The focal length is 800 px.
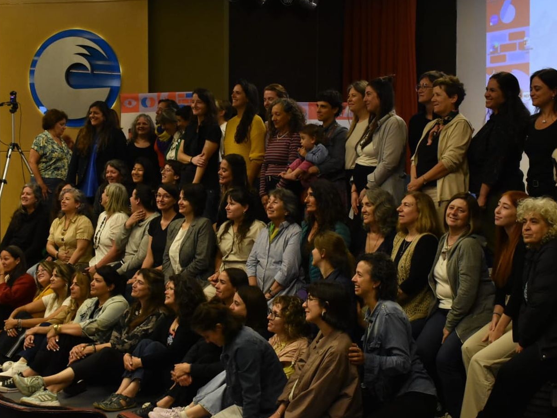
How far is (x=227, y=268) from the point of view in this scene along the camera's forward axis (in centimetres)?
495

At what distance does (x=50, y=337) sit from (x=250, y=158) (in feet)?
6.22

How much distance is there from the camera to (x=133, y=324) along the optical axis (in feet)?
16.7

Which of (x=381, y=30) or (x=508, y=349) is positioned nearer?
(x=508, y=349)

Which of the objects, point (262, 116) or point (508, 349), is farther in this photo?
point (262, 116)

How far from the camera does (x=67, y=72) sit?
8.83 m

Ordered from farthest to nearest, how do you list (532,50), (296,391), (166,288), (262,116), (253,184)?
(262,116) → (532,50) → (253,184) → (166,288) → (296,391)

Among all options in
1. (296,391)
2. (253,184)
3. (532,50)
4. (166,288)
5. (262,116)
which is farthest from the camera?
(262,116)

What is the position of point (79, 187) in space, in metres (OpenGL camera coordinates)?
(-1.69, 0.18, -6.85)

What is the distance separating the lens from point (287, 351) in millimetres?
4179

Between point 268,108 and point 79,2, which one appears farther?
point 79,2

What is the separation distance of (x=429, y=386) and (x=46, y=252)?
4087 millimetres

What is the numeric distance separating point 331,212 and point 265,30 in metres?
5.58

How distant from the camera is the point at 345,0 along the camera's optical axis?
403 inches

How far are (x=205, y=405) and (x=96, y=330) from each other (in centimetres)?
147

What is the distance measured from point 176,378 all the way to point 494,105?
2381 millimetres

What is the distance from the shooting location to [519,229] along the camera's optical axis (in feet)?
13.3

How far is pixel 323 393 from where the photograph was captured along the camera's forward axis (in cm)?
354

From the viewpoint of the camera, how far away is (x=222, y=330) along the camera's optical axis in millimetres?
3920

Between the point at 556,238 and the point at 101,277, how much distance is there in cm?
298

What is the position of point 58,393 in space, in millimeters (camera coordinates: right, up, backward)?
(-1392, -1172, -5101)

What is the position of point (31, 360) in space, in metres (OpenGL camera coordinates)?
(-1.68, -1.04, -5.49)

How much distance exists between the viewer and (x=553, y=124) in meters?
4.18
